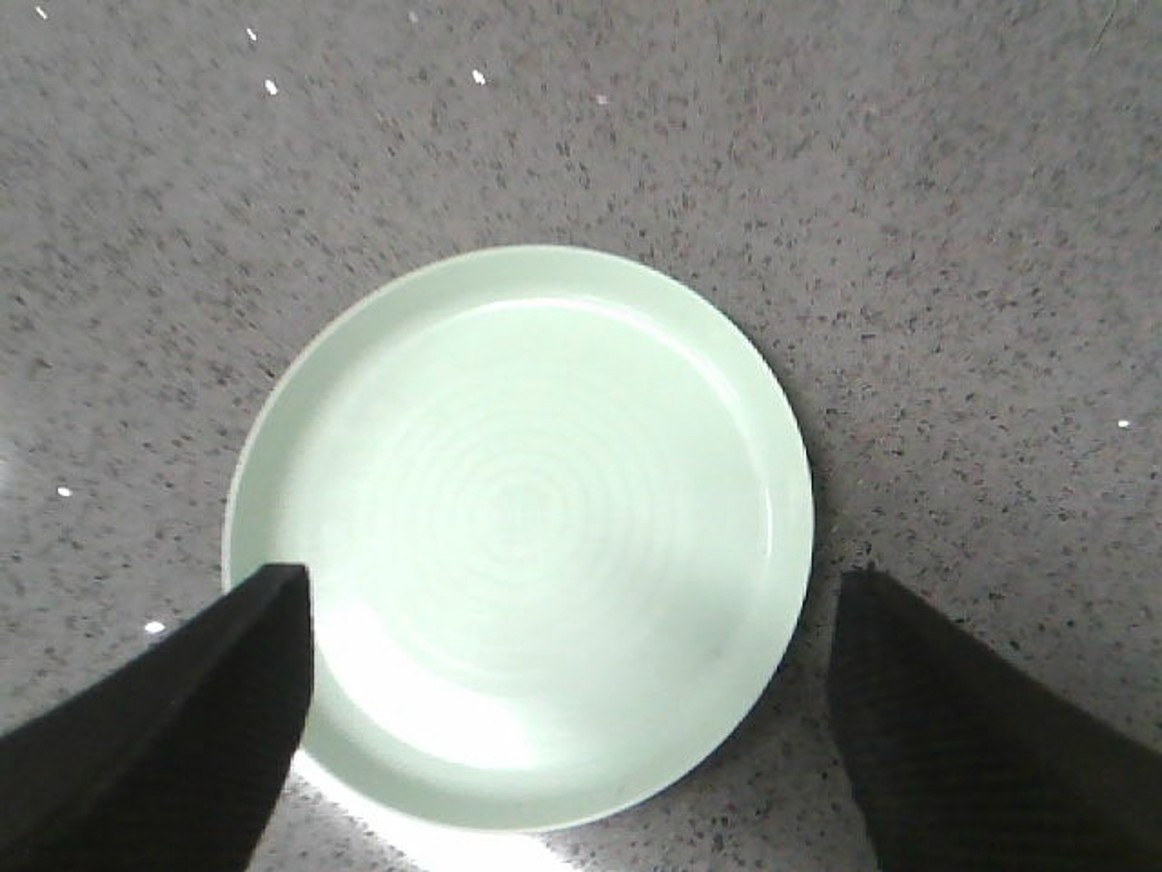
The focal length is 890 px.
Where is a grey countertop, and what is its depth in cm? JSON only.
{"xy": [946, 220], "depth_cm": 32.1}
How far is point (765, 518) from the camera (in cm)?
28.7
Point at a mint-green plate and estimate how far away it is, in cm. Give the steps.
Pixel: (518, 536)
Edge pixels: (336, 318), (692, 768)
Size in the image = √((692 − 336)² + (768 − 318)²) = 574 px
True size ≈ 19.0 cm
Distance from the camera = focal length × true size / size in the image = 890 × 19.0 / 574 = 29.5 cm
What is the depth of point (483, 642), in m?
0.286
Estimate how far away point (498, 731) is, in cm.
27.5
